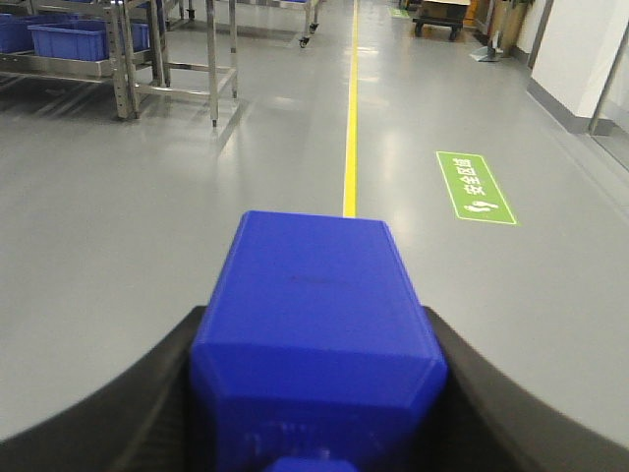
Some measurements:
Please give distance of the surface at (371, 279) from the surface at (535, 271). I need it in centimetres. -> 195.9 cm.
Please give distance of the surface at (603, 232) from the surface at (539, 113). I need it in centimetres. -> 168.1 cm.
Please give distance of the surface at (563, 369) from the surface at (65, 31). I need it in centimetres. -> 261.7 cm.
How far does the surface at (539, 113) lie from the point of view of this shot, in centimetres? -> 359.9 cm.
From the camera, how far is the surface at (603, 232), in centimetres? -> 218.6 cm.
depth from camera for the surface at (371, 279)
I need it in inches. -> 4.4 in.
